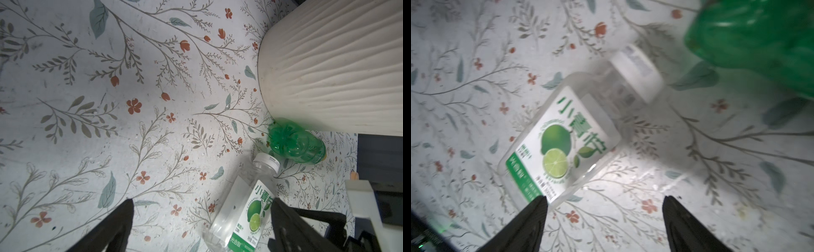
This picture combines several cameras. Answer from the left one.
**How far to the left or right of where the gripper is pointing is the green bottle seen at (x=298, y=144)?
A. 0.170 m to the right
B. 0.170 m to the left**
A

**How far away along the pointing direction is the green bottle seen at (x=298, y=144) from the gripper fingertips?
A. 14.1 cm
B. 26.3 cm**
A

